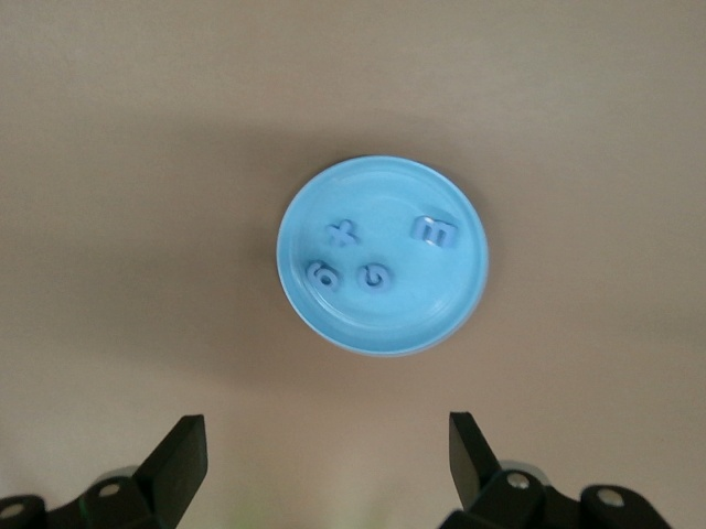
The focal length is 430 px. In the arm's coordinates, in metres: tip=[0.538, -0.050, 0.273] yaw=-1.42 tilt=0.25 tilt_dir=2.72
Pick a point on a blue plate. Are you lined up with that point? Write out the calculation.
Blue plate: pixel (383, 247)
Where the gripper would land: (378, 239)
Gap right in the image ≈ 0.005 m
Gap up in the image ≈ -0.008 m
Image right, in the arm's axes = (cos(yaw), sin(yaw)) = (cos(-1.42), sin(-1.42)) = (0.150, -0.989)
Image up, in the arm's axes = (-sin(yaw), cos(yaw)) = (0.989, 0.150)
Move = gap right * image right + gap up * image up = 0.005 * (0.150, -0.989) + (-0.008) * (0.989, 0.150) = (-0.007, -0.006) m
Target = tip + move = (0.538, -0.050) + (-0.007, -0.006) = (0.531, -0.056) m
Distance to move = sqrt((-0.007)^2 + (-0.006)^2) = 0.009 m
Lined up (within 0.02 m)? 0.009 < 0.02, so yes
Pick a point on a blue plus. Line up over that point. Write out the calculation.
Blue plus: pixel (342, 234)
Where the gripper would land: (378, 239)
Gap right in the image ≈ -0.034 m
Gap up in the image ≈ 0.006 m
Image right, in the arm's axes = (cos(yaw), sin(yaw)) = (cos(-1.42), sin(-1.42)) = (0.150, -0.989)
Image up, in the arm's axes = (-sin(yaw), cos(yaw)) = (0.989, 0.150)
Move = gap right * image right + gap up * image up = -0.034 * (0.150, -0.989) + 0.006 * (0.989, 0.150) = (0.001, 0.035) m
Target = tip + move = (0.538, -0.050) + (0.001, 0.035) = (0.539, -0.015) m
Distance to move = sqrt(0.001^2 + 0.035^2) = 0.035 m
Lined up before moving (within 0.02 m)? 0.035 >= 0.02, so no
